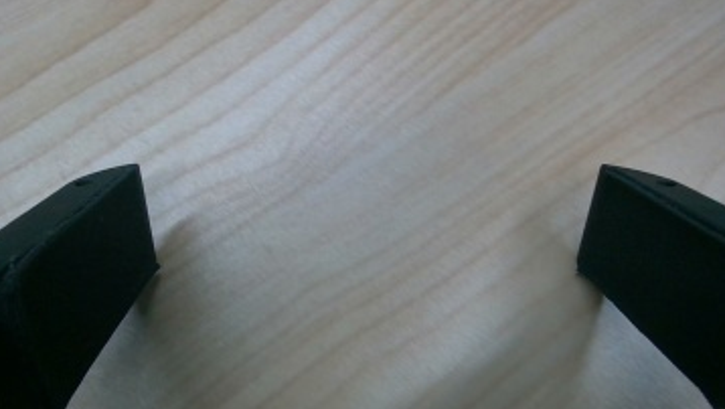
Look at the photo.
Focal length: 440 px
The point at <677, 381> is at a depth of 91 mm.
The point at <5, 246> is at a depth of 54 mm.
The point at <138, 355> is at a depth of 86 mm.
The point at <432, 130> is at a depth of 110 mm.
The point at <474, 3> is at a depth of 126 mm.
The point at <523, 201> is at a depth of 104 mm.
